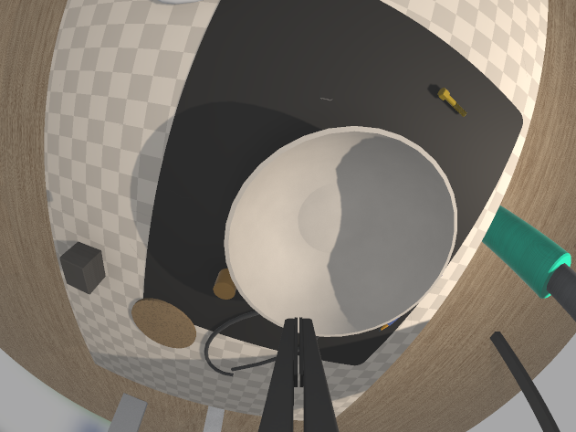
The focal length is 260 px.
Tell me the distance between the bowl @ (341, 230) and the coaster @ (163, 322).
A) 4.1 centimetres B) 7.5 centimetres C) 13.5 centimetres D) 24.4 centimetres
D
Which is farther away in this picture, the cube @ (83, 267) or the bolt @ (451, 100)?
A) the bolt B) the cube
B
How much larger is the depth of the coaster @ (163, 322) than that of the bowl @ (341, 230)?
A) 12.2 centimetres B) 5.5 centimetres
B
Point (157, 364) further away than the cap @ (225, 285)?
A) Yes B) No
A
